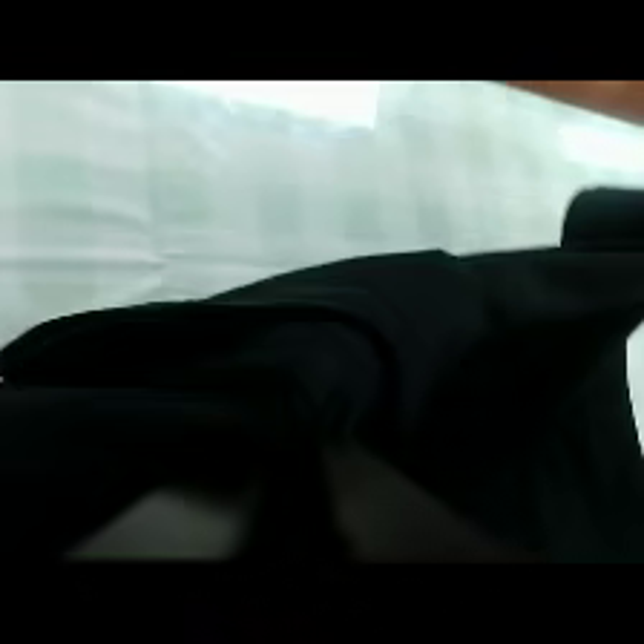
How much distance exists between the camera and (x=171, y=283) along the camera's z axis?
0.40 metres

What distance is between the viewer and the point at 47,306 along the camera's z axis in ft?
1.18
